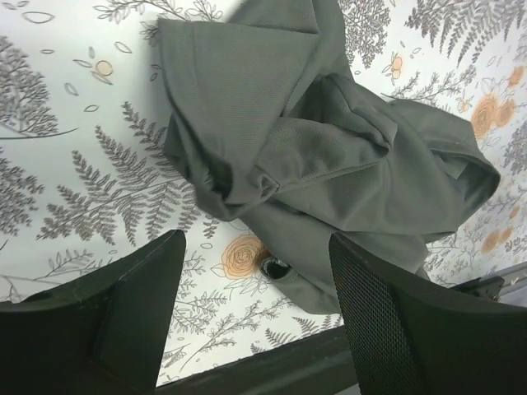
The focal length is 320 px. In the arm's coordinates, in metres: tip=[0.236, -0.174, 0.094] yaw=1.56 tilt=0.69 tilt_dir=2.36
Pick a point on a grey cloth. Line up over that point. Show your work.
Grey cloth: at (288, 148)
Where the gripper would land: (229, 217)
Gap right in the picture ≈ 0.050 m
Gap up in the picture ≈ 0.027 m
Picture right, in the arm's axes = (cos(yaw), sin(yaw)) = (cos(1.56), sin(1.56)) = (0.011, 1.000)
Picture up, in the arm's axes = (-sin(yaw), cos(yaw)) = (-1.000, 0.011)
Move = gap right × picture right + gap up × picture up = 0.050 × (0.011, 1.000) + 0.027 × (-1.000, 0.011) = (-0.026, 0.050) m
Target = tip + move = (0.236, -0.174) + (-0.026, 0.050) = (0.210, -0.124) m
Length of the move = √((-0.026)² + 0.050²) = 0.056 m
Already lined up (within 0.02 m)? 0.056 ≥ 0.02, so no
